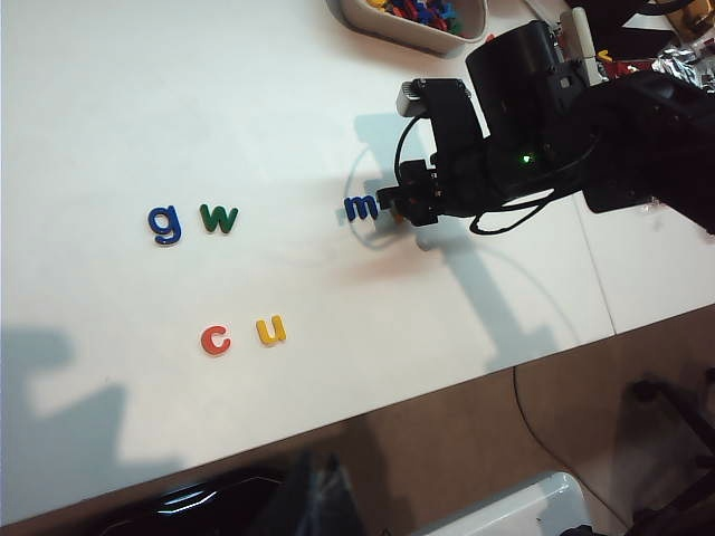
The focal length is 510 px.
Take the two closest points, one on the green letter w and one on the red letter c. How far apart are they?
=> 8.4 centimeters
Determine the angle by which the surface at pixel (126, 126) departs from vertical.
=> 90°
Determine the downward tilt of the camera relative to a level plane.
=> 62°
